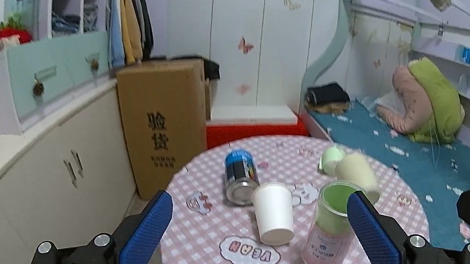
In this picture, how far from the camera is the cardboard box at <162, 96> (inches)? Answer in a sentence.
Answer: Relative to the camera, the cardboard box at <162, 96> sits at a depth of 42.1 inches.
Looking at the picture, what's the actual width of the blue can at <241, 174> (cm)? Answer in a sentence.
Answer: The width across the blue can at <241, 174> works out to 6.1 centimeters.
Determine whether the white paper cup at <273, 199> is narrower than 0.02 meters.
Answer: no
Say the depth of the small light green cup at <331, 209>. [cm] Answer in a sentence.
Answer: Seen from the camera, the small light green cup at <331, 209> lies at a depth of 24.3 centimeters.
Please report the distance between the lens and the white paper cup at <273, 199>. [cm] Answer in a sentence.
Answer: Relative to the camera, the white paper cup at <273, 199> sits at a depth of 35.8 centimeters.
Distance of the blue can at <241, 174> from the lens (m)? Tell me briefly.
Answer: The blue can at <241, 174> sits 0.414 meters from the camera.
